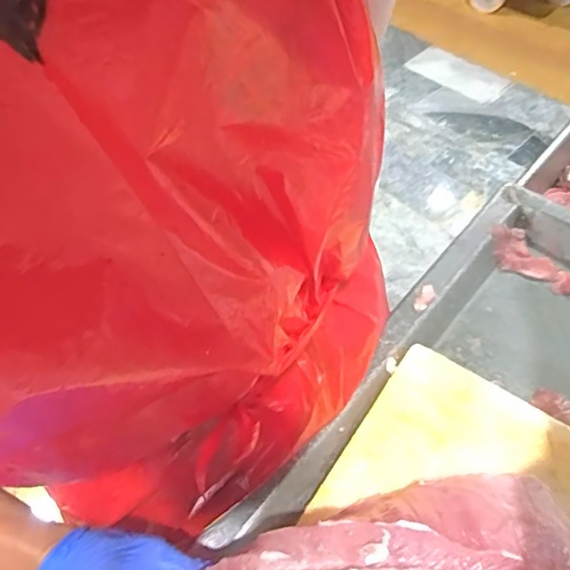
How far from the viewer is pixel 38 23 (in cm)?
15.0

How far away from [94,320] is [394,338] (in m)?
0.386

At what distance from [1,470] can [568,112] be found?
2266 mm

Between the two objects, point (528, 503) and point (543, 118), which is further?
point (543, 118)

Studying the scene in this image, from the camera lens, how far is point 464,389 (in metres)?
0.525

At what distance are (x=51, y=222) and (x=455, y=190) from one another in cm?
188.1

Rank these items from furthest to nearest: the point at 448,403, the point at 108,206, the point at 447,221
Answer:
1. the point at 447,221
2. the point at 448,403
3. the point at 108,206

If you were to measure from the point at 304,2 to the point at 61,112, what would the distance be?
82 mm

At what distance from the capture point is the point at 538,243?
0.645 metres

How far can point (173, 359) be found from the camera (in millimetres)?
264

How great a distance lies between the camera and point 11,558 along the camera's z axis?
0.377 meters

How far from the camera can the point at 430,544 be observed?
0.374 metres

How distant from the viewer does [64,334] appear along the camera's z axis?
0.224 metres

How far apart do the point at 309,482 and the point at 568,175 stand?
3.149 ft

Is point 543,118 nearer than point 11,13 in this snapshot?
No

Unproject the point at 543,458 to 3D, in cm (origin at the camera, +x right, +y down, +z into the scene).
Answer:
(22.1, 14.9, 49.2)

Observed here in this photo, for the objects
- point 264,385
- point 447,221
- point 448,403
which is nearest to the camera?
point 264,385

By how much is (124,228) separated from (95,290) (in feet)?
0.095

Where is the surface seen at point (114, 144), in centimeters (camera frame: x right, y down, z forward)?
(-5.7, -4.7, 18.9)

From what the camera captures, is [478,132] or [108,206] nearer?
[108,206]

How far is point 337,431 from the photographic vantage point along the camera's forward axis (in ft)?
1.698

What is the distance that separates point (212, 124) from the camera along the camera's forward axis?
20.2 cm

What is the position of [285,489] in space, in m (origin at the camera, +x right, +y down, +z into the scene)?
(0.000, 0.177, 0.493)
